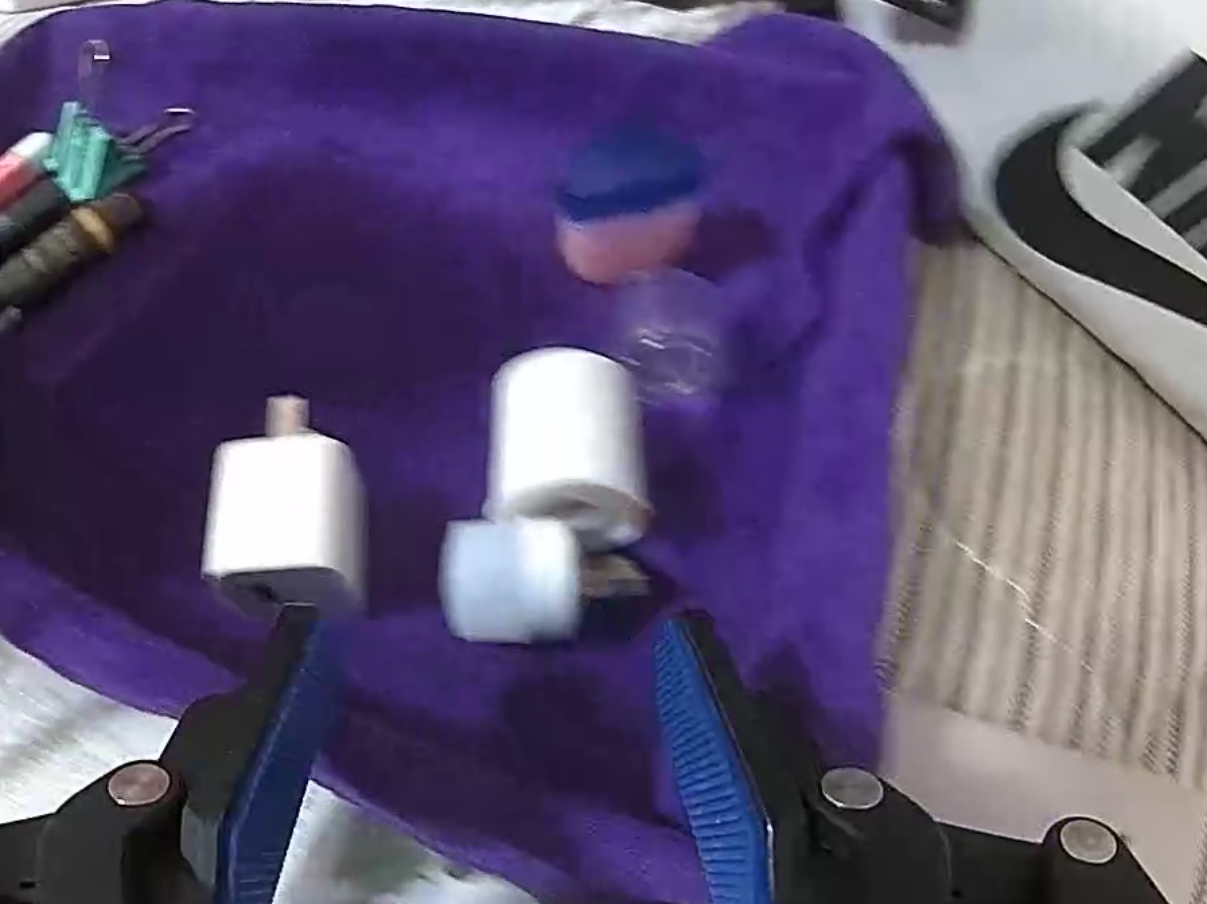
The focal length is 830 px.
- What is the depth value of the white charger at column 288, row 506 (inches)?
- The white charger at column 288, row 506 sits about 5.9 inches away.
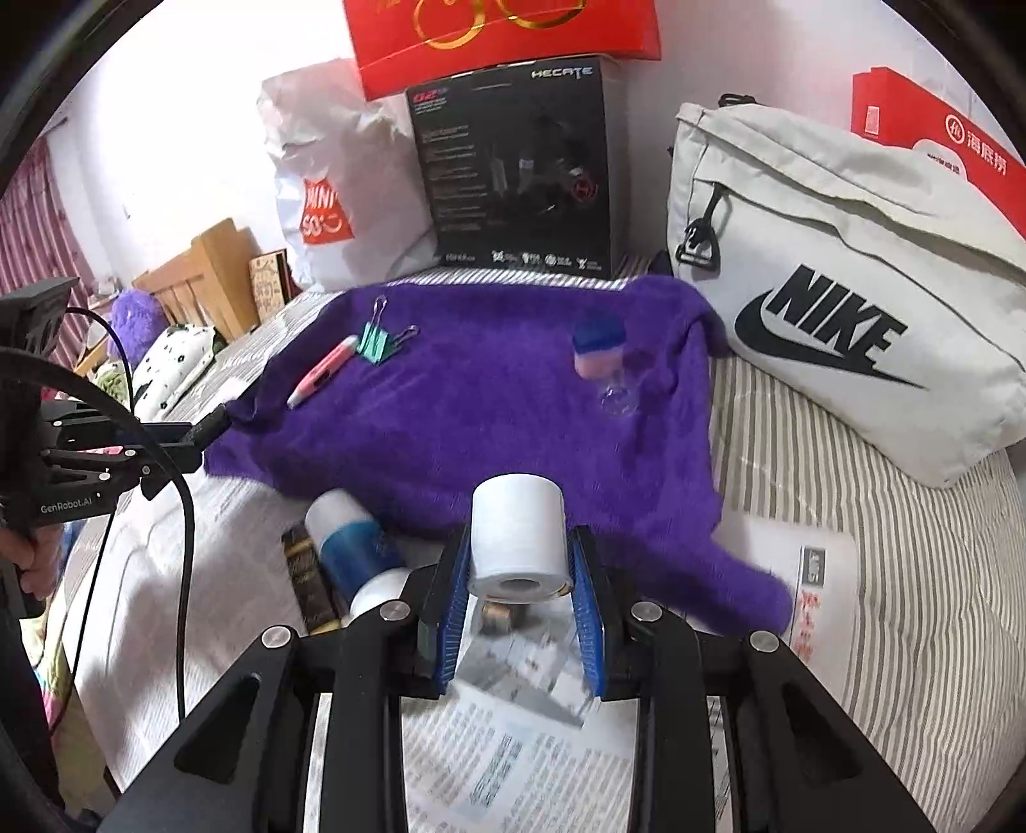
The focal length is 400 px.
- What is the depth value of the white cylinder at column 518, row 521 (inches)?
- The white cylinder at column 518, row 521 sits about 4.1 inches away.
